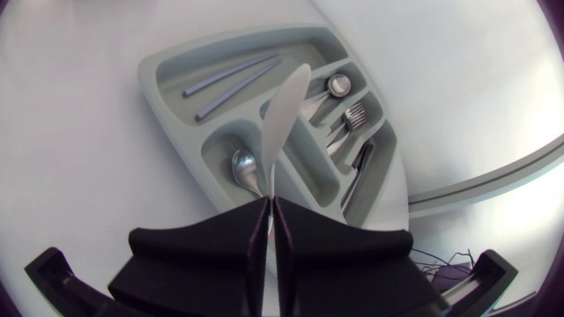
The lone spoon: how long?
a. 3.3 in b. 1.5 in
b
I'm curious how wide the lone spoon is.
a. 1.3 in b. 0.8 in
b
Which is closer to where the photo was taken from, the drawer organizer or the lone spoon?
a. the drawer organizer b. the lone spoon
a
